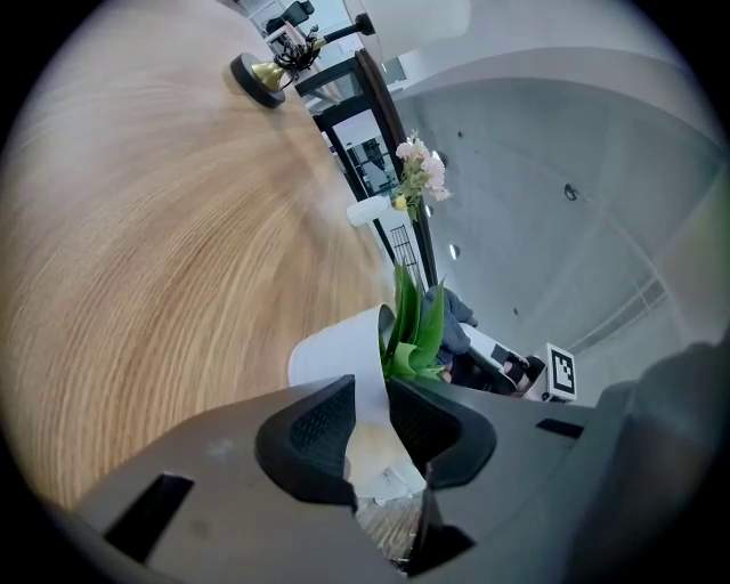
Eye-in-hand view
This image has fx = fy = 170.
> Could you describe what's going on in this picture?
A gripper with dark, textured fingertips is positioned at a white pot holding a green plant on a wood-grain table. Farther along the table are a white vase of pale pink flowers and a lamp with a white shade. Behind them are a dark-framed glass partition, a pale ceiling and part of a person near a box with a black-and-white square marker.
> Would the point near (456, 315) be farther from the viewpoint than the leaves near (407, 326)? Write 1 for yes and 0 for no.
1
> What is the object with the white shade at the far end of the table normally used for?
It is a lamp, normally used to give light.
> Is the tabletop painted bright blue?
No, it's light brown wood grain.
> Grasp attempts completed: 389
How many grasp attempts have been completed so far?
389 grasp attempts
